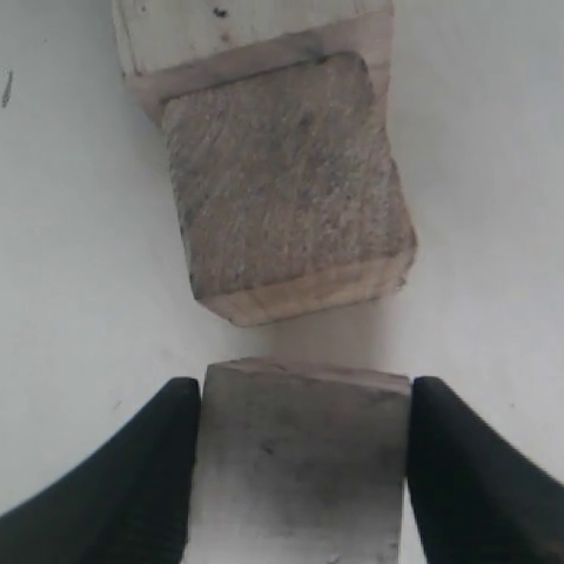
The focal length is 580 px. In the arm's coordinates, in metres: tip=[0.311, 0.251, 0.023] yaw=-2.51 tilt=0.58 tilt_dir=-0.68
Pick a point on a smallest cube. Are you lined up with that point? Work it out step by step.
Smallest cube: pixel (301, 476)
Where the gripper would land: (298, 413)
Gap right in the image: about 0.002 m
Gap up in the image: about -0.010 m
Image right, in the arm's axes = (cos(yaw), sin(yaw)) = (cos(-2.51), sin(-2.51)) = (-0.807, -0.590)
Image up, in the arm's axes = (-sin(yaw), cos(yaw)) = (0.590, -0.807)
Move = gap right * image right + gap up * image up = 0.002 * (-0.807, -0.590) + (-0.010) * (0.590, -0.807) = (-0.008, 0.007) m
Goal = tip + move = (0.311, 0.251) + (-0.008, 0.007) = (0.303, 0.258) m
Length of the move = sqrt((-0.008)^2 + 0.007^2) = 0.011 m
Lined up (within 0.02 m)? 0.011 < 0.02, so yes
